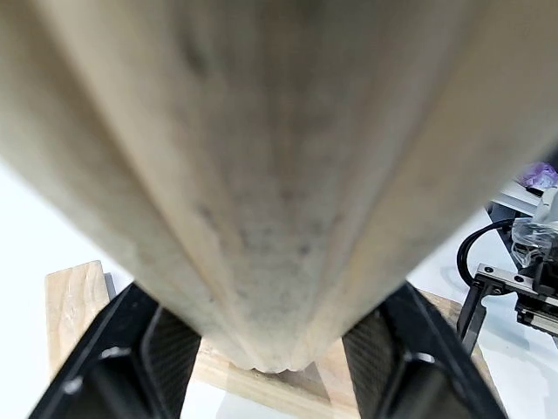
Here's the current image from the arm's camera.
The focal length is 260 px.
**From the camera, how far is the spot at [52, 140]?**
43 millimetres or so.

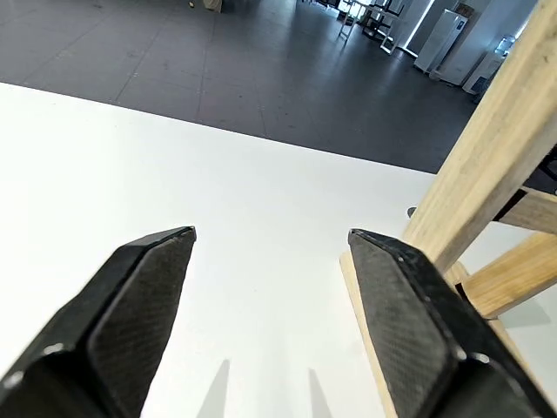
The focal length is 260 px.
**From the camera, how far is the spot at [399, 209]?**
379 millimetres or so.

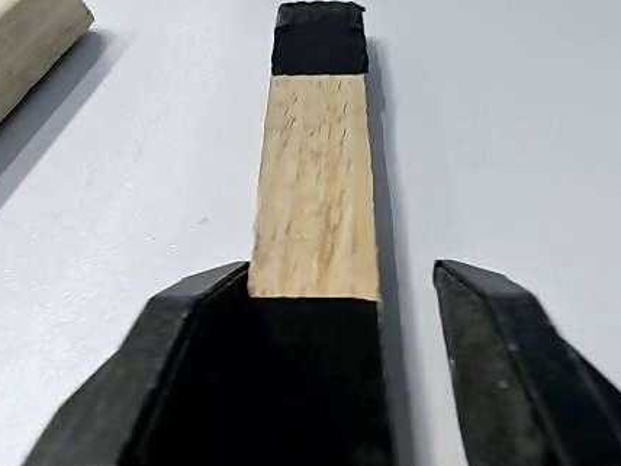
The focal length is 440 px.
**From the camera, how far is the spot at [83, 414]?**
60 millimetres or so.

